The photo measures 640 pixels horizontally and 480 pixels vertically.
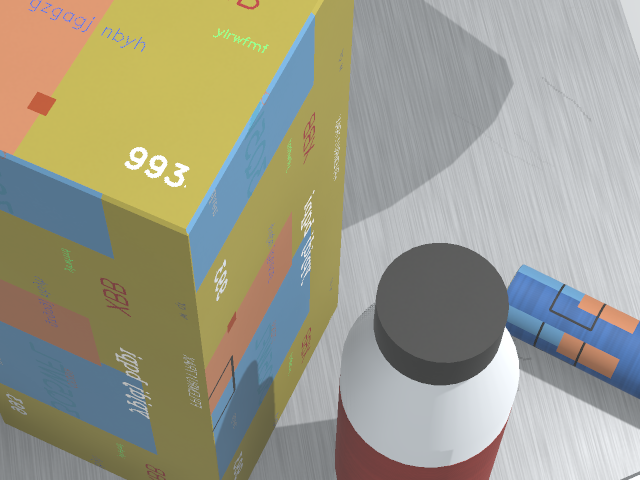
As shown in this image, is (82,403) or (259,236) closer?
(259,236)

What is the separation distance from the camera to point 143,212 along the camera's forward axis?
30.3cm

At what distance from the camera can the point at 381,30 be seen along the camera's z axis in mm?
541

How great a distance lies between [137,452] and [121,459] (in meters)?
0.015

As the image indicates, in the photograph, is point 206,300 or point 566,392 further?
point 566,392

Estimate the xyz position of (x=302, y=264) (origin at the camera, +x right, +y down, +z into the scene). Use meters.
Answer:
(-0.005, 0.006, 0.415)

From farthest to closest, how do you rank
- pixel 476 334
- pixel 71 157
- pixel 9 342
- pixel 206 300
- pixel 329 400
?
pixel 329 400 → pixel 9 342 → pixel 476 334 → pixel 206 300 → pixel 71 157

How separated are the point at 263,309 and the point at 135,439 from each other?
62 millimetres

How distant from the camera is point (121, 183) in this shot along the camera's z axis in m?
0.306

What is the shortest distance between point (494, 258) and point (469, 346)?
14.8cm

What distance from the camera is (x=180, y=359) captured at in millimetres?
360

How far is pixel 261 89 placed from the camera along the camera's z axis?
1.038ft

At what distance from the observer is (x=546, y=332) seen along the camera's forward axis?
47.1cm

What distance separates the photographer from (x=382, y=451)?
0.393m

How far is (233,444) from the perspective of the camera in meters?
0.424

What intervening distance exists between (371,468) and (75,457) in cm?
10.5

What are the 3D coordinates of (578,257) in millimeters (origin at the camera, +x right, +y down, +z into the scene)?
(81, 5, 502)
